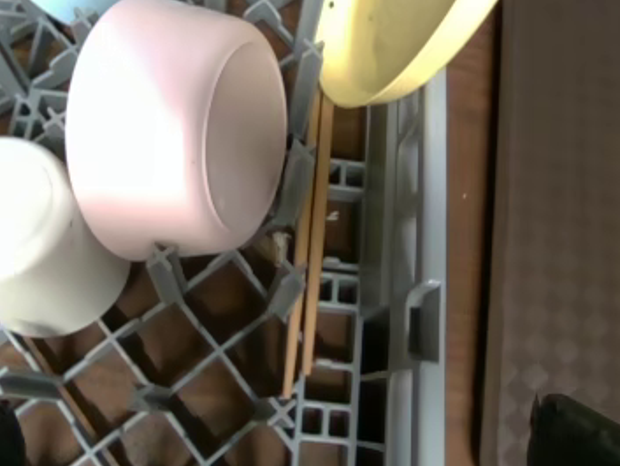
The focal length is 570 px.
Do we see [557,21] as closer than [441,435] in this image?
No

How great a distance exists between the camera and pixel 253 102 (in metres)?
0.238

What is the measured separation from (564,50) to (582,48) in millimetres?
13

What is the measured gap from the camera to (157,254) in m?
0.228

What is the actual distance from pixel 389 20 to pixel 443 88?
0.074 metres

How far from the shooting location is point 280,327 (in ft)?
1.007

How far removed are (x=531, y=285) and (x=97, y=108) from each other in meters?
0.258

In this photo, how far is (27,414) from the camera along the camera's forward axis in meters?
0.277

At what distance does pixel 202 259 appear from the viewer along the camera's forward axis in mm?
312

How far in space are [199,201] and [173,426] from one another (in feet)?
0.447

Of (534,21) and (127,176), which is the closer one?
(127,176)

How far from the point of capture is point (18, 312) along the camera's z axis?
231 mm

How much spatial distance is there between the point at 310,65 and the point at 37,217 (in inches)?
5.43

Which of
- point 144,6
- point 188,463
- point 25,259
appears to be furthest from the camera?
point 188,463

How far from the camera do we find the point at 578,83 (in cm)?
38.8

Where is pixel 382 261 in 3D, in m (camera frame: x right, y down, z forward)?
(0.034, 0.014, 0.279)

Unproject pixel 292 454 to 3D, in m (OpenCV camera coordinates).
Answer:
(-0.009, 0.109, 0.283)

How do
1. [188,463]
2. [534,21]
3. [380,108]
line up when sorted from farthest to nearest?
[534,21] > [380,108] > [188,463]

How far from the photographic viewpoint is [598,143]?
0.376m

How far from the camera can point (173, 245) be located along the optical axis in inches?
9.02

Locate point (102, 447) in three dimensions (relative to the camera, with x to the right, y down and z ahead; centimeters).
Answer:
(-10.1, 10.4, 27.1)

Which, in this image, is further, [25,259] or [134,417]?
[134,417]

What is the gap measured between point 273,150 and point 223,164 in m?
0.046
